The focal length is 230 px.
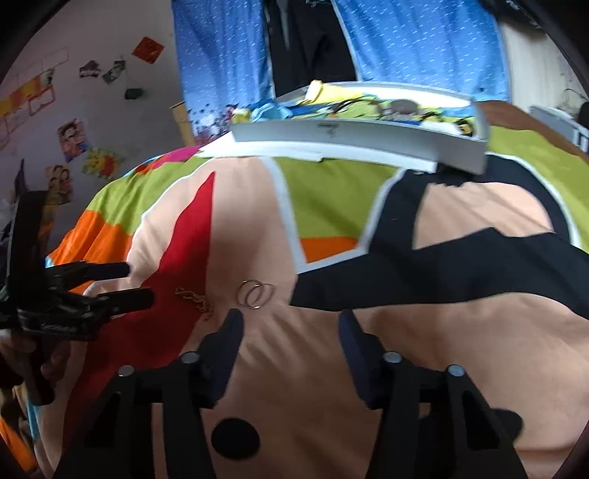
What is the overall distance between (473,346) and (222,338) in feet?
0.505

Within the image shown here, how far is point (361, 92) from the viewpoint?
346 mm

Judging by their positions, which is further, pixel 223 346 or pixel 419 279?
pixel 419 279

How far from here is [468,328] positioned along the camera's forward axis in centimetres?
11.5

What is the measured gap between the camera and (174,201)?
29.1 centimetres

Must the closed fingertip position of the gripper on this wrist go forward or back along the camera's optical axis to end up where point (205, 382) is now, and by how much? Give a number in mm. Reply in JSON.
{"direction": "back", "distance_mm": 60}

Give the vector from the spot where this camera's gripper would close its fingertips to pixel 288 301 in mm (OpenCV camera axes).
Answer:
(-3, 1, 57)

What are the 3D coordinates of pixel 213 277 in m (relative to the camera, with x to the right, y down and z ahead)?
(-0.082, 0.022, 0.231)

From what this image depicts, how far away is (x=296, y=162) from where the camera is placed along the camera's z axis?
23.5 cm

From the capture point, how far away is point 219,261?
236 millimetres

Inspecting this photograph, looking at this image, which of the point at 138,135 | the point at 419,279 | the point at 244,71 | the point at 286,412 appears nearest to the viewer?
the point at 286,412

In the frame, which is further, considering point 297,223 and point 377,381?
point 297,223

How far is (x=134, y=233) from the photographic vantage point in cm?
29.4

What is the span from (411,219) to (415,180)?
3.8 cm

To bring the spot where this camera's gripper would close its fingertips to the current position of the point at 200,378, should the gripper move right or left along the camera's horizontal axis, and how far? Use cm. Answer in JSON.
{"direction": "left", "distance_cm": 3.4}

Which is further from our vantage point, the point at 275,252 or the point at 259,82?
the point at 259,82

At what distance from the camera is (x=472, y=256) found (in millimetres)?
128

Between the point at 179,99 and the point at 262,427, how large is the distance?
9.124 ft

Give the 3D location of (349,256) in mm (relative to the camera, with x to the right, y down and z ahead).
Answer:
(46, 0, 174)

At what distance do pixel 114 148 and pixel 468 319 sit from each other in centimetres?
246.6

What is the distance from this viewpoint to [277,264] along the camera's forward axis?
0.209m

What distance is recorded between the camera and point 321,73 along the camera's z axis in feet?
2.467

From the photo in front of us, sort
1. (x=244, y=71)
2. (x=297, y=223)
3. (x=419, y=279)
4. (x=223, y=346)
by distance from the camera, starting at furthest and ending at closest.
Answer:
1. (x=244, y=71)
2. (x=297, y=223)
3. (x=419, y=279)
4. (x=223, y=346)

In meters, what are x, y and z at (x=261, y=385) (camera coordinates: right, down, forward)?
(-0.019, 0.085, 0.132)

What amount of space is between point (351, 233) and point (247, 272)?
0.342 feet

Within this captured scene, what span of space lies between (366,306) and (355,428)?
0.089 meters

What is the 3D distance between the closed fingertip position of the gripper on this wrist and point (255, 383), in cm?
5.4
